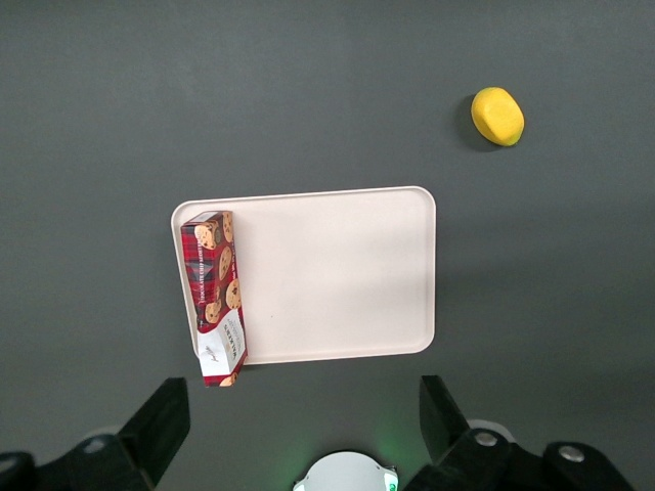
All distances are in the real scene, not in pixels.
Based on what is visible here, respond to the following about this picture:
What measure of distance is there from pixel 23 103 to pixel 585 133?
29.96 inches

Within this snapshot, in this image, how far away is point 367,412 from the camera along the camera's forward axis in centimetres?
66.5

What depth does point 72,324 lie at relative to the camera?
610mm

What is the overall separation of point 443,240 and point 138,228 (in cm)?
44.4

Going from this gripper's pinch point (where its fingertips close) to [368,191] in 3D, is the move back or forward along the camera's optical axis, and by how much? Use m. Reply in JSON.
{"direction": "forward", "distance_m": 0.399}

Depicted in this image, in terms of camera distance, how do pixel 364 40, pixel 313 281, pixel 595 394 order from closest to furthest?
pixel 364 40 < pixel 313 281 < pixel 595 394

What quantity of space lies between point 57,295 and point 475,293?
0.635 meters

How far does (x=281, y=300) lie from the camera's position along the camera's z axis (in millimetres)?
606

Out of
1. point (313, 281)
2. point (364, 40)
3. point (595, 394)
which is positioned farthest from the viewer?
point (595, 394)

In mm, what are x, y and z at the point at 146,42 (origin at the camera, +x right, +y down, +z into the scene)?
(-235, -267, 505)

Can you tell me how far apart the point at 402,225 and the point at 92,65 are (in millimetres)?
465

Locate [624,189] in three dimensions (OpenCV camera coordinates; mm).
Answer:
(426, -89, 570)

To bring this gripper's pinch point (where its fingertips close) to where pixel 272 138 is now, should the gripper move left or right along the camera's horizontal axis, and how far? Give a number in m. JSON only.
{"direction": "left", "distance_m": 0.067}

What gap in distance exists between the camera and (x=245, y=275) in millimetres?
594

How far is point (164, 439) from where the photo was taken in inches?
4.99

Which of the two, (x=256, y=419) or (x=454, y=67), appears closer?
(x=454, y=67)

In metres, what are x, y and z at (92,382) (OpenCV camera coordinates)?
(-0.386, 0.212, 0.638)

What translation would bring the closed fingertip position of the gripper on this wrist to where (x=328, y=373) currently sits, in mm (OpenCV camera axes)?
(8, 147, 479)

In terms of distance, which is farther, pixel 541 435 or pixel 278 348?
pixel 541 435

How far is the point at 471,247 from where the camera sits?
1.931 feet

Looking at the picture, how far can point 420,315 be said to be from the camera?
617mm

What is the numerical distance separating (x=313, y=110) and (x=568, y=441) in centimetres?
69.9

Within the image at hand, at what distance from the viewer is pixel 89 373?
0.634 m

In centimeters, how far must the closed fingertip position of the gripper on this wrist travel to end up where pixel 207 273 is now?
36.3

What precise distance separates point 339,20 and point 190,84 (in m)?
0.209

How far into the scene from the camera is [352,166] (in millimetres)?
553

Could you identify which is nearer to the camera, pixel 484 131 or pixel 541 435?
pixel 484 131
